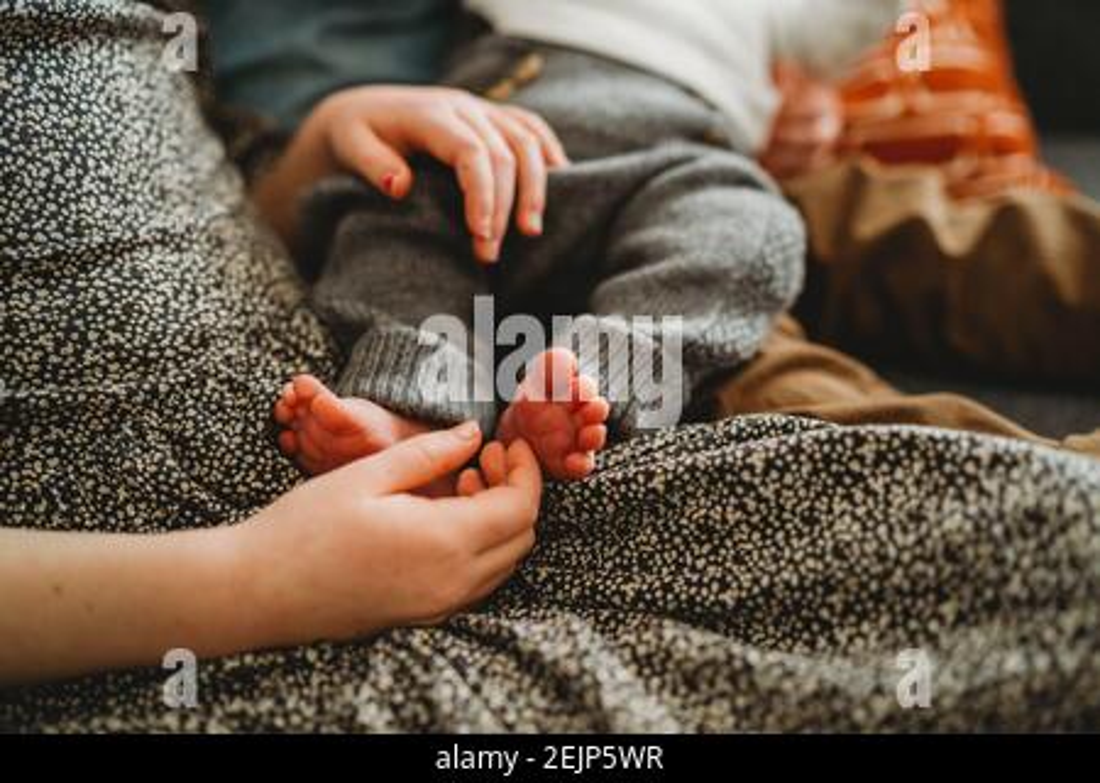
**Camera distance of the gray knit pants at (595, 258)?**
about 0.775 m

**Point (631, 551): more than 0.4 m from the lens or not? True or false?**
true

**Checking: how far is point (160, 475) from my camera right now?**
about 0.630 m

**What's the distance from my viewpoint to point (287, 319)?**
about 0.696 m

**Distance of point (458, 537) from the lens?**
about 0.597 m

